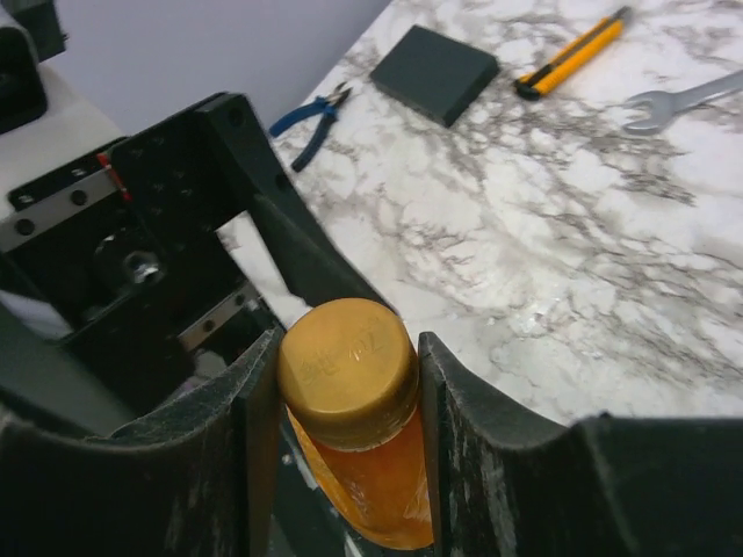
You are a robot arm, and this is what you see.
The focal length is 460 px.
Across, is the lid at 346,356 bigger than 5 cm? Nope.
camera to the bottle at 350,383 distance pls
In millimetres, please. 121
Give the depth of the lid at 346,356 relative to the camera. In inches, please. 5.0
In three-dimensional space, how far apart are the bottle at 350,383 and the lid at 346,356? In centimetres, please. 0.8
